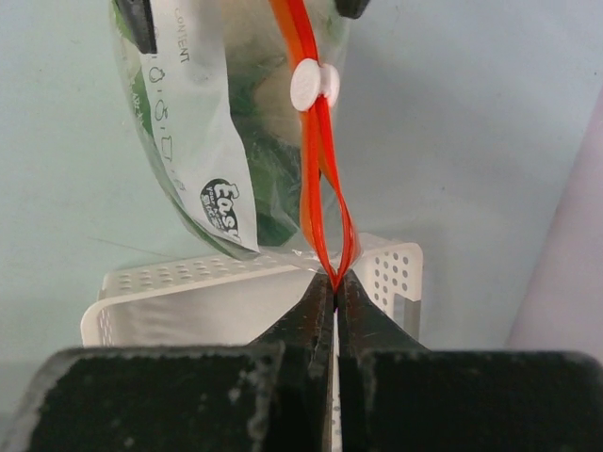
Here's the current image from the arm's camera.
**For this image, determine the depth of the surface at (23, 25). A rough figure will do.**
Approximately 31cm.

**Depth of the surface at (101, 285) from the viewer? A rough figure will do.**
Approximately 37cm.

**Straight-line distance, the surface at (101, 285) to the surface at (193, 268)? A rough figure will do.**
Approximately 8cm.

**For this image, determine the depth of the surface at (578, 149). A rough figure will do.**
Approximately 59cm.

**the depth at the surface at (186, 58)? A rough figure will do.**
Approximately 16cm.

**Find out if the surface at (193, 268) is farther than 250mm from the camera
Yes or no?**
Yes.

